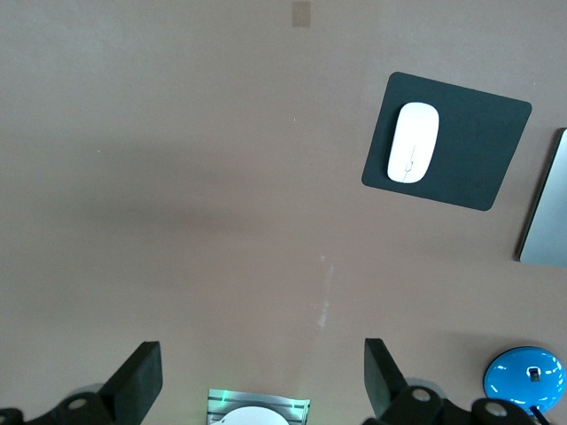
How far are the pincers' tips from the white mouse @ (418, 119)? Approx. 406 mm.
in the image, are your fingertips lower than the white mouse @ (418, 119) Yes.
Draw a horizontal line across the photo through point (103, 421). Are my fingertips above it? Yes.
